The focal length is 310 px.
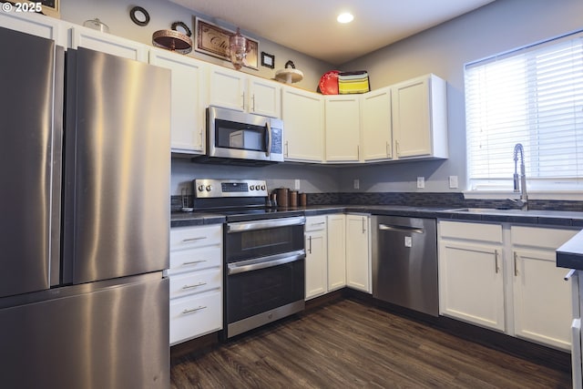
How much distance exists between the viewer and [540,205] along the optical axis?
2.36 metres

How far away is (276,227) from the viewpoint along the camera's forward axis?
2.41 m

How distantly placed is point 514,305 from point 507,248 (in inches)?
14.5

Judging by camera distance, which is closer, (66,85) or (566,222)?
(66,85)

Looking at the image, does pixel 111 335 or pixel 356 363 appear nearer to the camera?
pixel 111 335

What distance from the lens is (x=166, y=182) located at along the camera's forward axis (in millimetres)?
1533

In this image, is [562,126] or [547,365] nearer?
[547,365]

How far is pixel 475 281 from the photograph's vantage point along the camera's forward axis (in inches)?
85.2

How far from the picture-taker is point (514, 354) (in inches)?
79.0

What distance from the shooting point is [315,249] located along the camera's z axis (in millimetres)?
2748

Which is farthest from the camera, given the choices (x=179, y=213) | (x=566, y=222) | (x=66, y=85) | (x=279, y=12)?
(x=279, y=12)

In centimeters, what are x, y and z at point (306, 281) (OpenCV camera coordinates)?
(13, 75, 265)

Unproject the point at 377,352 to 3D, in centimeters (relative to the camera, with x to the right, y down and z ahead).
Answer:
(57, 105, 204)

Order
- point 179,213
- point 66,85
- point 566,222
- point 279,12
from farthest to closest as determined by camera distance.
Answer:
point 279,12 → point 179,213 → point 566,222 → point 66,85

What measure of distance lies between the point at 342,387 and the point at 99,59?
2033 millimetres

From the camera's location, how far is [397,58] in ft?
10.8

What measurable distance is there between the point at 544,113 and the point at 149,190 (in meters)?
2.87

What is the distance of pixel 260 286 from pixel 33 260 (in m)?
1.41

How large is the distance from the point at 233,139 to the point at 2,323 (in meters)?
1.77

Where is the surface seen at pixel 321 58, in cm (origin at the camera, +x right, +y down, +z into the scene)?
(36, -163, 371)

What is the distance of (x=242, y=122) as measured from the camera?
8.43 ft

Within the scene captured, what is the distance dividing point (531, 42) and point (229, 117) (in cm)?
246

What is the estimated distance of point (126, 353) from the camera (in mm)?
1396
